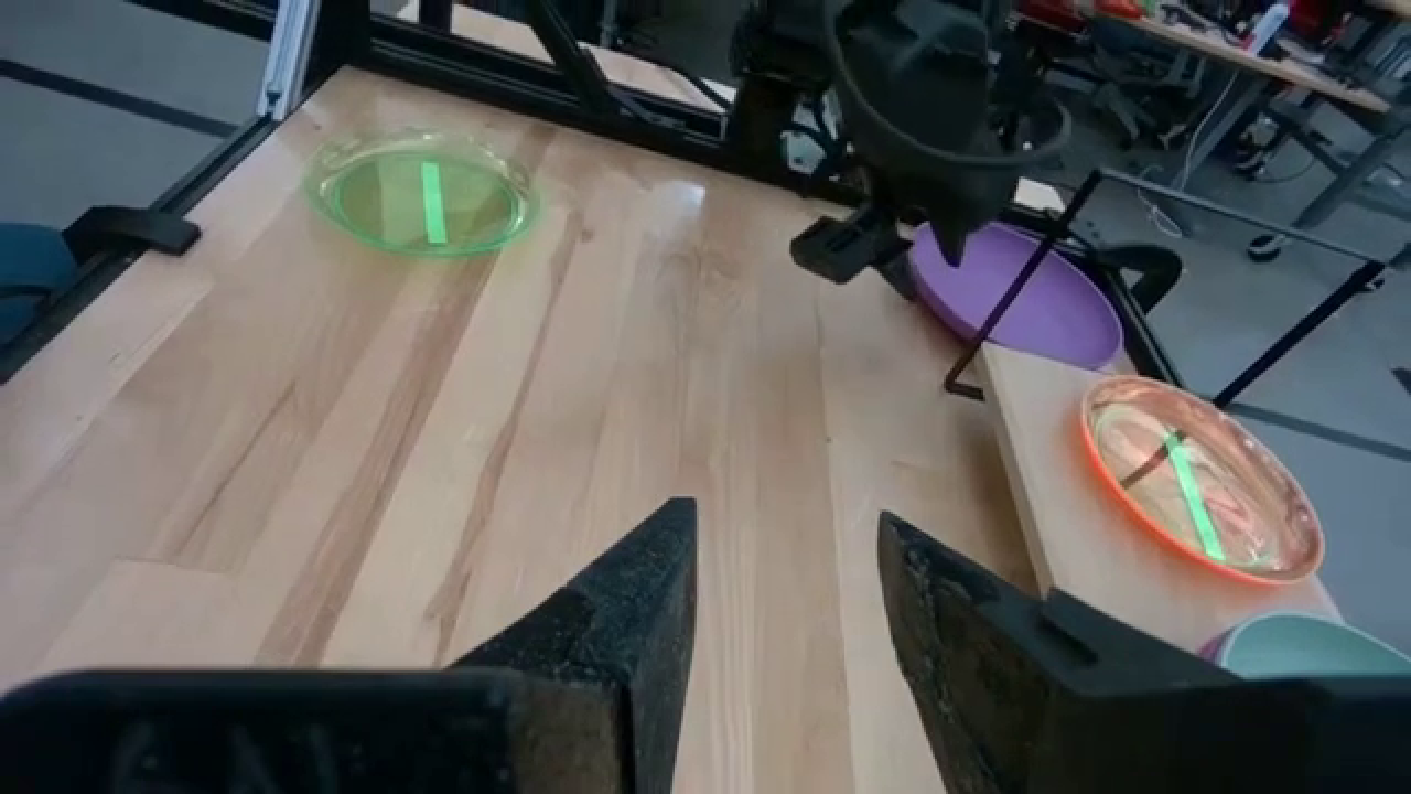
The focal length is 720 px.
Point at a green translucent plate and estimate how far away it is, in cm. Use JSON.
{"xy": [419, 190], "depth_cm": 51.4}
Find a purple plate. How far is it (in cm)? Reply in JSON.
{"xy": [1061, 323], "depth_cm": 61.7}
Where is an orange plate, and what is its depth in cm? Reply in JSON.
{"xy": [1207, 488], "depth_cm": 43.7}
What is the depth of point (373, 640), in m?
0.30
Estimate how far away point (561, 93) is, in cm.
63.5
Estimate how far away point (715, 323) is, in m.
0.50
